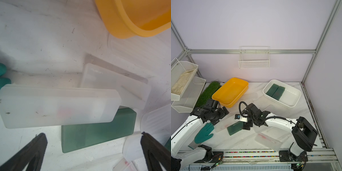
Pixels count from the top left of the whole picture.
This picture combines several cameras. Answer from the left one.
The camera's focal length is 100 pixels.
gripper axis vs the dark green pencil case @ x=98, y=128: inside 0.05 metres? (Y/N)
N
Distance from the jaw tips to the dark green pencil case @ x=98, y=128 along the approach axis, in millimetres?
97 millimetres
